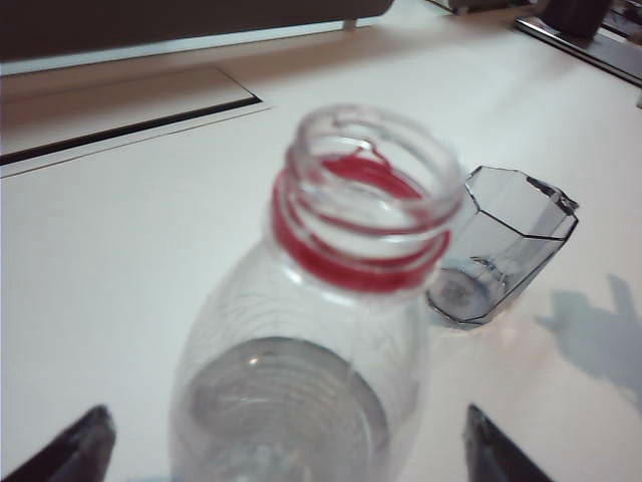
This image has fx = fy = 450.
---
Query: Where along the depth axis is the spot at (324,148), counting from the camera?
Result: roughly 50 cm
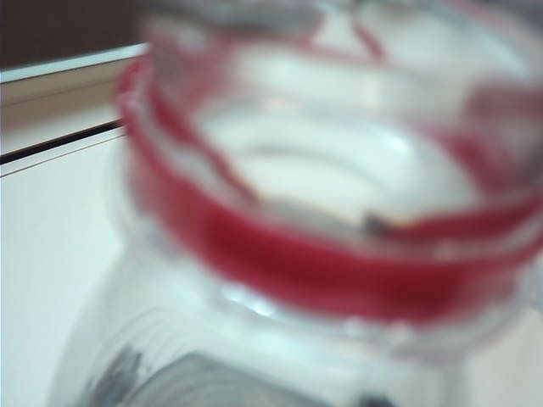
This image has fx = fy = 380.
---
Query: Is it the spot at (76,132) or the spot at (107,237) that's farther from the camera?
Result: the spot at (76,132)
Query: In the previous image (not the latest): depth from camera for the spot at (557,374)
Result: roughly 34 cm
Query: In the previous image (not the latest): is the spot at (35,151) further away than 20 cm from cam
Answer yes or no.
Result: yes
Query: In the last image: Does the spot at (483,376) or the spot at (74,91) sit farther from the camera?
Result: the spot at (74,91)
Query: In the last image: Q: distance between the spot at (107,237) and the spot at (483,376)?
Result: roughly 28 cm
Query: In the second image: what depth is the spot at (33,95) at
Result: roughly 42 cm
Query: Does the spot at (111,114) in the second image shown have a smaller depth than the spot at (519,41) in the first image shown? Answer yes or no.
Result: yes
